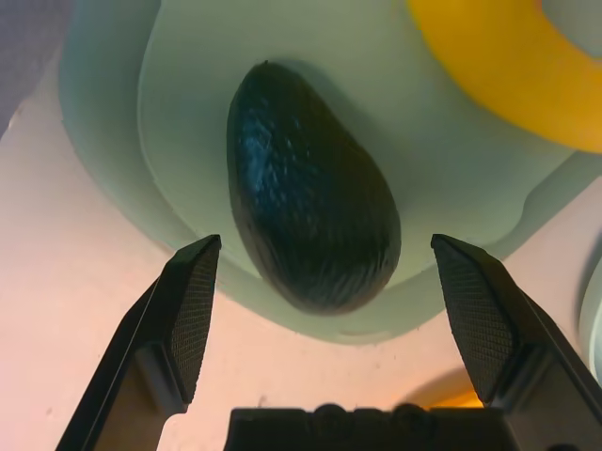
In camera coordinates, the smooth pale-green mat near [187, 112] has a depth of 0.152 metres.
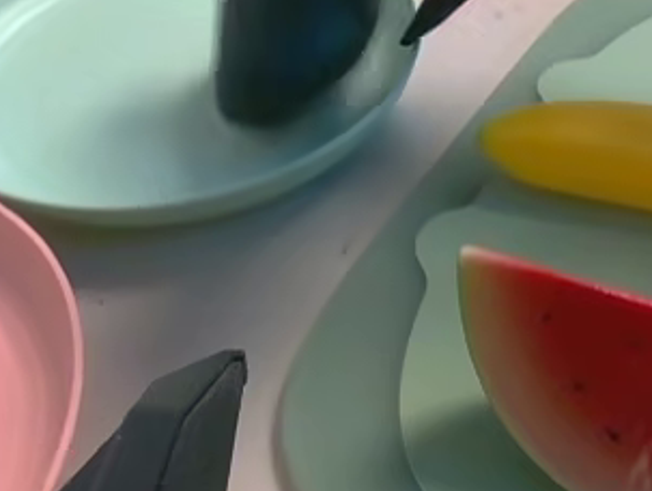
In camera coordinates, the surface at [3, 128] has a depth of 0.349 metres.
